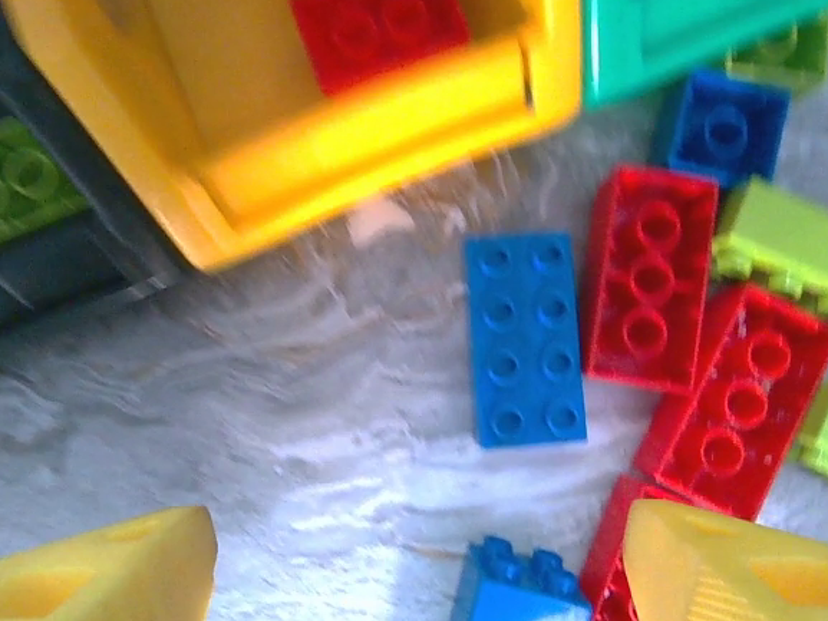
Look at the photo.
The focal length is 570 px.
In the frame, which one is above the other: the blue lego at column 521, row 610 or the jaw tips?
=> The jaw tips appear above the blue lego at column 521, row 610 in the frame.
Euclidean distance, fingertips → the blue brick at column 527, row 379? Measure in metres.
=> Around 0.083 metres to the blue brick at column 527, row 379.
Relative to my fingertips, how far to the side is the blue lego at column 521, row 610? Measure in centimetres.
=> Close to 2.9 centimetres to the right.
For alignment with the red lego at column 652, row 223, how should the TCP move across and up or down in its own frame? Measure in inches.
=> To center the red lego at column 652, row 223 on the tool axis, the gripper moves 2.8 inches to the right and 1.0 inches up.
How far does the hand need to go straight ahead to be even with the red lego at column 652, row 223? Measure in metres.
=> Roughly 0.100 metres.
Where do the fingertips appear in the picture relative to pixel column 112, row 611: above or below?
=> The fingertips appear above pixel column 112, row 611 in the picture.
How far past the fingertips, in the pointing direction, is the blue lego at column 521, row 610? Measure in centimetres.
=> 3.4 centimetres in the pointing direction.
